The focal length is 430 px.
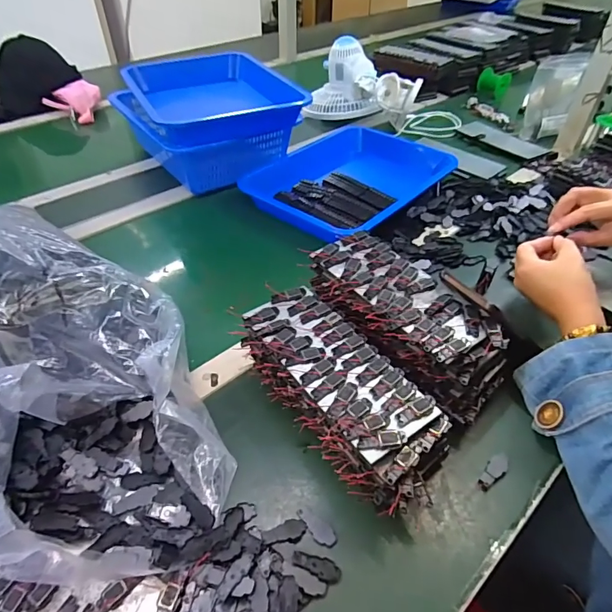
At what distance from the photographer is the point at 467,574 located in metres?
0.342

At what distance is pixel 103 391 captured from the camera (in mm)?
385

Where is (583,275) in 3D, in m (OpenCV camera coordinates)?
(0.311, -0.034, 0.482)

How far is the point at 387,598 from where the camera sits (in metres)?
0.328

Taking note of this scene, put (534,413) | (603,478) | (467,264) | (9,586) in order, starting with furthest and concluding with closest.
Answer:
1. (467,264)
2. (534,413)
3. (603,478)
4. (9,586)

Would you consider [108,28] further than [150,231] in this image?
Yes

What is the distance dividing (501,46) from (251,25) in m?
1.379

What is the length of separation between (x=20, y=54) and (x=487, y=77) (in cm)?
120.2

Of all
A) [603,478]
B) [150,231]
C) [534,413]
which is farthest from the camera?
[150,231]

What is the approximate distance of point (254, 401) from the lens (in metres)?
0.458

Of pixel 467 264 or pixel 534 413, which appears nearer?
pixel 534 413

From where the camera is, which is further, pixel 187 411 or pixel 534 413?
pixel 534 413

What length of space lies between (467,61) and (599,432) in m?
1.097

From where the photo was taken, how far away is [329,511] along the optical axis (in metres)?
0.374

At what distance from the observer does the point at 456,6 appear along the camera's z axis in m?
2.187

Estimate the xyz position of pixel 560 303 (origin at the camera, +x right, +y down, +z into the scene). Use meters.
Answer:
(0.285, -0.003, 0.481)

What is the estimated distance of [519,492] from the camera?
1.283 feet

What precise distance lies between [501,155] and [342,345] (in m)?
0.755

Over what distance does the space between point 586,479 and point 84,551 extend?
1.442 feet

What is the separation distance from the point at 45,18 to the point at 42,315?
5.759ft

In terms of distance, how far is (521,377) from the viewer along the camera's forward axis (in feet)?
1.507

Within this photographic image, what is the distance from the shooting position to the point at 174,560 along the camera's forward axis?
33.1 cm

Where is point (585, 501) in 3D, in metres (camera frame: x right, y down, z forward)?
(0.258, 0.181, 0.392)
